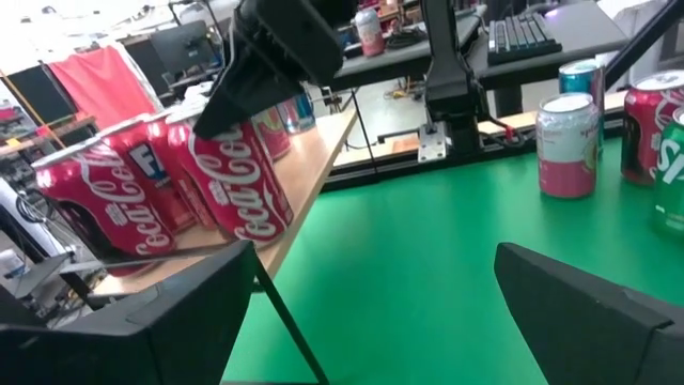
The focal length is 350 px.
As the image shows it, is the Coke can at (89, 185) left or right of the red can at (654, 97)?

left

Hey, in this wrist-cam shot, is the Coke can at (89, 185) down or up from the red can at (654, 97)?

down

